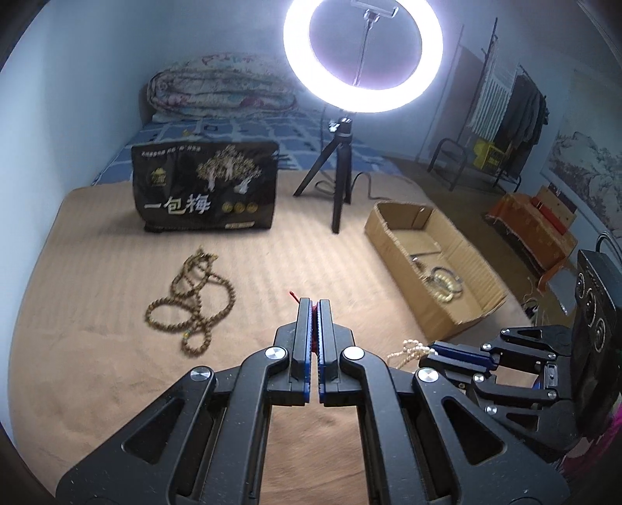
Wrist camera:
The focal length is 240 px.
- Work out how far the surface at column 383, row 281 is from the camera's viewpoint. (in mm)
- 365 mm.
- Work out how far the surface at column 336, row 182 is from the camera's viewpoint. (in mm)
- 417 mm.
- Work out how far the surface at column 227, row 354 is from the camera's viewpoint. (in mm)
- 235 mm.
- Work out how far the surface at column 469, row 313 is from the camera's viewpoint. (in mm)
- 334 mm.
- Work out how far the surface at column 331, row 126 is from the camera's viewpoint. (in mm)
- 370 mm.
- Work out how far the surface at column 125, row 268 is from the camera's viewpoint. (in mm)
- 275 mm.
